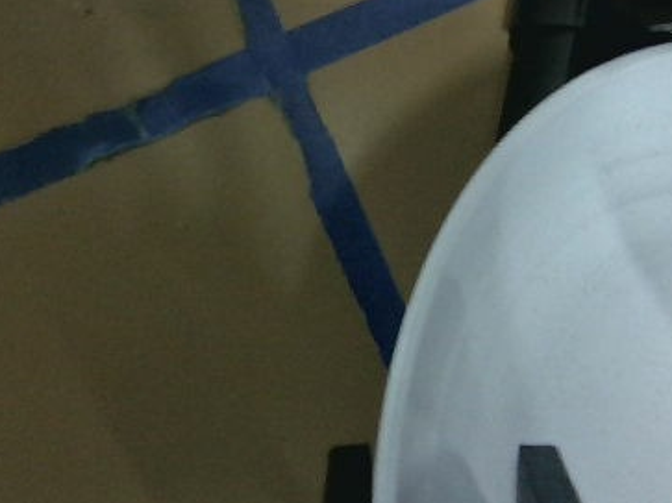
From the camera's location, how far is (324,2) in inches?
7.14

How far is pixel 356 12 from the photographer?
0.602 feet

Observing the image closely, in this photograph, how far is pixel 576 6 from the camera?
17.7cm

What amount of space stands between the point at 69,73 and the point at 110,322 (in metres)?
0.050

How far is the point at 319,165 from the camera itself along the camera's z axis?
0.607 feet

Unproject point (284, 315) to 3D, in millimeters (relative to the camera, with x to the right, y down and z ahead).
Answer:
(-11, 14, 187)

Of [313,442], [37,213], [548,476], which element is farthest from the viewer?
[313,442]

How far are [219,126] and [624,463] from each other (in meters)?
0.108

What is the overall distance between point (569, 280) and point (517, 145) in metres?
0.034

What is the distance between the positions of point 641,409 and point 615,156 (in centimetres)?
5.3

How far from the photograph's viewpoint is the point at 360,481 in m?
0.146

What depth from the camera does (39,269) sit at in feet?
0.566

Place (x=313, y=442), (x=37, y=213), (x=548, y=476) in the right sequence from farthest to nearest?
(x=313, y=442), (x=37, y=213), (x=548, y=476)

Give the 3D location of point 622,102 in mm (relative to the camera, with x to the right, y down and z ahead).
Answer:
(55, -28, 161)

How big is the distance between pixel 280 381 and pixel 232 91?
0.063 metres

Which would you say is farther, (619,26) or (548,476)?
(619,26)

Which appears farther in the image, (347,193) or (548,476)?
(347,193)

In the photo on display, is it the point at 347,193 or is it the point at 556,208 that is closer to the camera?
the point at 556,208

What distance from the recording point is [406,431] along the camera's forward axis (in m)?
0.148

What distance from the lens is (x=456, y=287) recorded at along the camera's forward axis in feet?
0.503

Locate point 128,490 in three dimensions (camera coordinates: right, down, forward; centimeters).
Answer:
(-4.2, 4.9, 18.2)

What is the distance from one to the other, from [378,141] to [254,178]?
29mm

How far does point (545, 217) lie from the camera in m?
0.163
